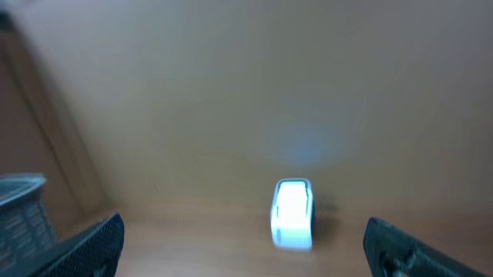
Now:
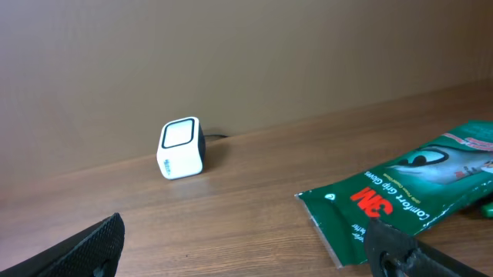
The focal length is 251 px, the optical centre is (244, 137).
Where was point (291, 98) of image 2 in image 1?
[415, 186]
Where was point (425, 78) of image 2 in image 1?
out of view
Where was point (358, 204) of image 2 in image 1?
out of view
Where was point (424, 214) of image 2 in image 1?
out of view
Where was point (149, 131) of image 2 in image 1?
[262, 189]
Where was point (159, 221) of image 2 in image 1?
out of view
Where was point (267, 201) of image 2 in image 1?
out of view
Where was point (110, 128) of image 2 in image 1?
[230, 180]
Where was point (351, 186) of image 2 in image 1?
out of view
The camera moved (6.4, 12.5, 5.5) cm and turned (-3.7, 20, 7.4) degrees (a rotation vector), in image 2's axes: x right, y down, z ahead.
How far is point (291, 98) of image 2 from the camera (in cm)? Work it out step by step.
Same point in image 1: (415, 186)
Lens distortion: small
Corrected for the turn = (415, 186) rotated by (3.7, -20, -7.4) degrees = (310, 149)
Disparity in y = 149 - 98 = 51 px
Pixels from centre = 149 - 137 = 12 px
Depth = (focal length * move down - pixels from centre * move ahead) / disparity = (251 * 12.5 - 12 * 5.5) / 51 = (3137.5 - 66) / 51 = 3071.5 / 51 = 60.2 cm
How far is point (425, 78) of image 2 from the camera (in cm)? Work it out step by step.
Same point in image 1: out of view, so can't triangulate
Depth by eye: about 56.8 cm
